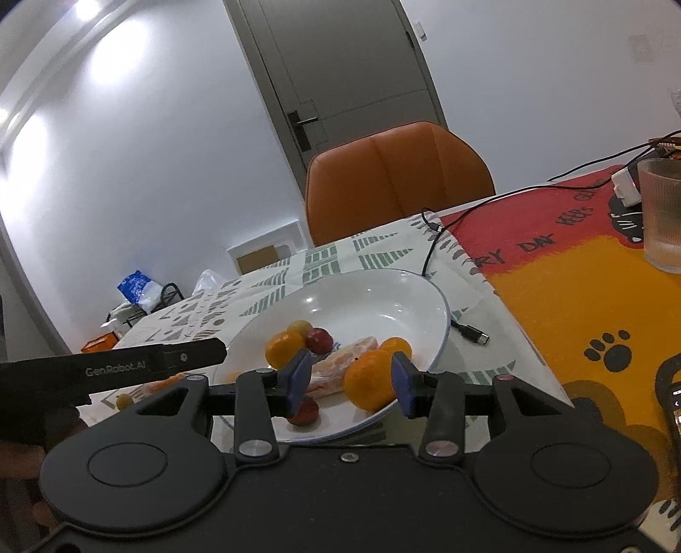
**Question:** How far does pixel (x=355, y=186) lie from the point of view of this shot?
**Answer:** 75.4 centimetres.

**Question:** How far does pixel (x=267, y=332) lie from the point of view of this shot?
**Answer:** 30.9 centimetres.

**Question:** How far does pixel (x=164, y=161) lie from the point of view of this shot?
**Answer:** 152.1 centimetres.

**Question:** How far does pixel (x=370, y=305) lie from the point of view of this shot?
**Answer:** 30.3 centimetres.

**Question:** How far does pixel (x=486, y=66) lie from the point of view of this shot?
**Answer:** 88.1 centimetres.

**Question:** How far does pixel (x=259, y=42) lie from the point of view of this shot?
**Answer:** 128.6 centimetres.

